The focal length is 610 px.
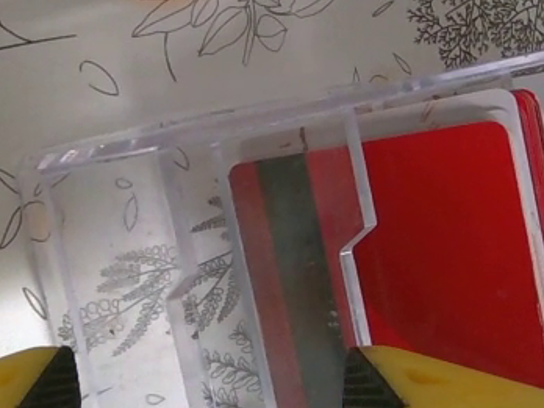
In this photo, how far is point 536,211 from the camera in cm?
10.9

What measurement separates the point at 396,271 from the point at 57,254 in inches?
2.83

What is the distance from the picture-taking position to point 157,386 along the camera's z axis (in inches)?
5.71

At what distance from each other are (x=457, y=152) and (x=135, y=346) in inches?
3.28

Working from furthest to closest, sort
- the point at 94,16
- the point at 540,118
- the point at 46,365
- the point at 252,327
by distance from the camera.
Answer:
1. the point at 252,327
2. the point at 94,16
3. the point at 540,118
4. the point at 46,365

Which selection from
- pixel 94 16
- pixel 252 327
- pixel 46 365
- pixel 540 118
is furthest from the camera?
pixel 252 327

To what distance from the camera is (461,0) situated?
19.1 centimetres

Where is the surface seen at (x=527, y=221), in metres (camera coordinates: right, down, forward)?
(0.043, 0.003, 0.109)

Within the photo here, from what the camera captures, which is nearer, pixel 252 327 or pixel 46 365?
pixel 46 365

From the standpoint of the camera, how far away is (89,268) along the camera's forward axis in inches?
5.36

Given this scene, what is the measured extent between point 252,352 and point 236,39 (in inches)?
3.11

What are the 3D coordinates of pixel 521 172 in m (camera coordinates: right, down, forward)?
(0.042, -0.006, 0.108)

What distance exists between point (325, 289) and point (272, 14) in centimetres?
7.5

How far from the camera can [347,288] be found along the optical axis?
120mm

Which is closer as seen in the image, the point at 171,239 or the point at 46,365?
the point at 46,365

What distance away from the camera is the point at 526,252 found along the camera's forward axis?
109 mm

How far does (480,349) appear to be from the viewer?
0.113 meters

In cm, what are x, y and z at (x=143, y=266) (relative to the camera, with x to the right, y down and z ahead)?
(-3.0, 1.5, 14.2)

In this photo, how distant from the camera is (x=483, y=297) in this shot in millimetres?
112

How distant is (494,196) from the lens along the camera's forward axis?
10.9 centimetres

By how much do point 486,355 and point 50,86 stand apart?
0.336 feet

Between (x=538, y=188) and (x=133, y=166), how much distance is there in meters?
0.084
